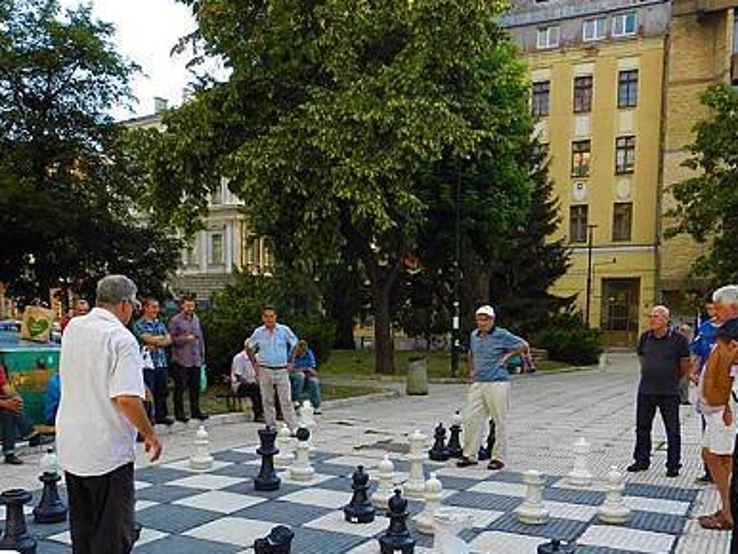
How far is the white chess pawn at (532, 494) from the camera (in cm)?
564.1
